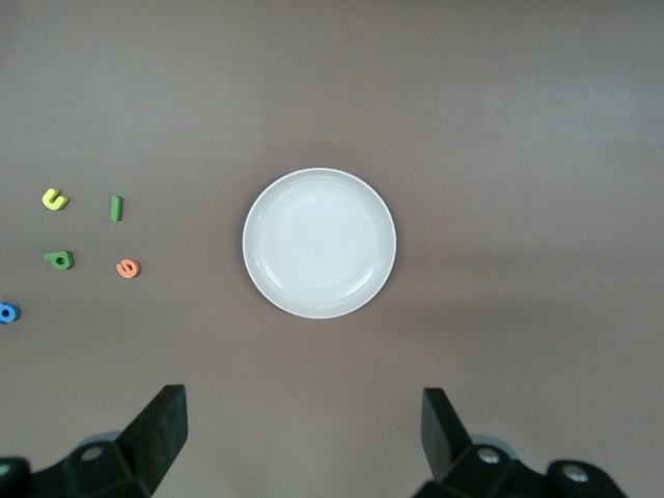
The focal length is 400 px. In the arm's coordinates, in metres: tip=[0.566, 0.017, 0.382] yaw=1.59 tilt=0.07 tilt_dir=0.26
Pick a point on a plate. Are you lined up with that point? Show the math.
Plate: pixel (319, 238)
Going straight down, the gripper lands at: (318, 244)
Offset right in the picture ≈ 0.000 m
Offset up in the picture ≈ 0.008 m
Picture right, in the arm's axes = (cos(yaw), sin(yaw)) = (cos(1.59), sin(1.59)) = (-0.019, 1.000)
Picture up, in the arm's axes = (-sin(yaw), cos(yaw)) = (-1.000, -0.019)
Move = offset right * picture right + offset up * picture up = 0.000 * (-0.019, 1.000) + 0.008 * (-1.000, -0.019) = (-0.008, 0.000) m
New position = tip + move = (0.566, 0.017) + (-0.008, 0.000) = (0.558, 0.017) m
Distance to move = sqrt((-0.008)^2 + 0.000^2) = 0.008 m
Lined up (within 0.02 m)? 0.008 < 0.02, so yes
